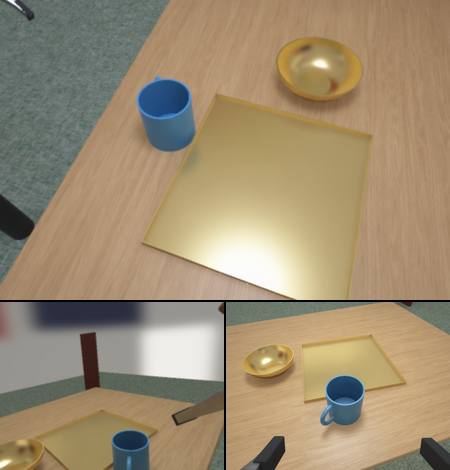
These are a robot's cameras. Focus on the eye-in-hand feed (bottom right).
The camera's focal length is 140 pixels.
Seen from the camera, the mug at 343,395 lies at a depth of 38 centimeters.
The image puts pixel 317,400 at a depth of 39 centimeters.
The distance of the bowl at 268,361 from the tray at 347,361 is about 29 centimeters.
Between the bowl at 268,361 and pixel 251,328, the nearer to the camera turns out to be the bowl at 268,361.
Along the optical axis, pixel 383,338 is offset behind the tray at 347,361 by 10 centimeters.
